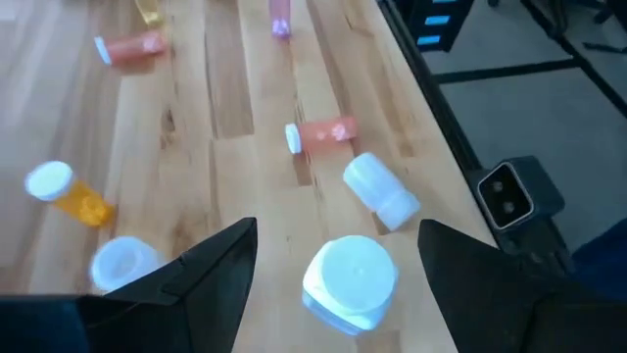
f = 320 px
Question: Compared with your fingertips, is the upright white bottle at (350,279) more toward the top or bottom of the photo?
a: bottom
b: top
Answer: a

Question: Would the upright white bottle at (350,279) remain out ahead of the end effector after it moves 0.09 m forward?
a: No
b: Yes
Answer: a

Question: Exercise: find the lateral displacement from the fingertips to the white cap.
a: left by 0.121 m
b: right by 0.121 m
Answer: a

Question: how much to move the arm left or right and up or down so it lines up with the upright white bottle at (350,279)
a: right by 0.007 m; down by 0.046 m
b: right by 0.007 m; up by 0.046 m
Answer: a

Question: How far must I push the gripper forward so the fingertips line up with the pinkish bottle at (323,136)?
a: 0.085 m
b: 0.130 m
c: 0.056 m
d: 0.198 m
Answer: d

